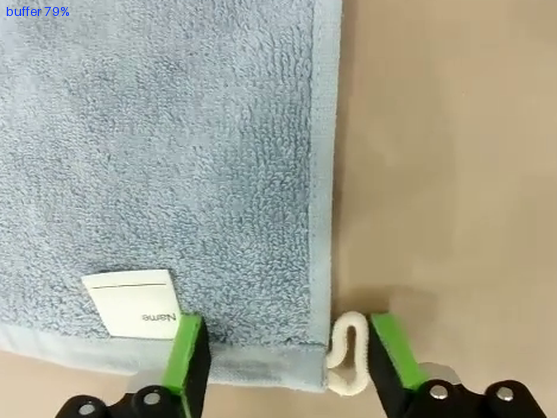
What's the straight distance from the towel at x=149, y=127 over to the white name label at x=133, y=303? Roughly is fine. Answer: about 65mm
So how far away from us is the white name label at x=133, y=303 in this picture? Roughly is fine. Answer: about 149mm
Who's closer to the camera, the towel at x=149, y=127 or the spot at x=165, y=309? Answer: the towel at x=149, y=127
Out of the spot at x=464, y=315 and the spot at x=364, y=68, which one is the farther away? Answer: the spot at x=464, y=315
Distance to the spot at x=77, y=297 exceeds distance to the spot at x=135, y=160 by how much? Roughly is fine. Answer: about 20mm
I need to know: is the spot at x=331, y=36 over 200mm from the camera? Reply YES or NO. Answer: NO
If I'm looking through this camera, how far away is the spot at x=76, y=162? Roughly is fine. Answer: about 132mm
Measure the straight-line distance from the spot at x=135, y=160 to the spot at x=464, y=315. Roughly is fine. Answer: about 124mm
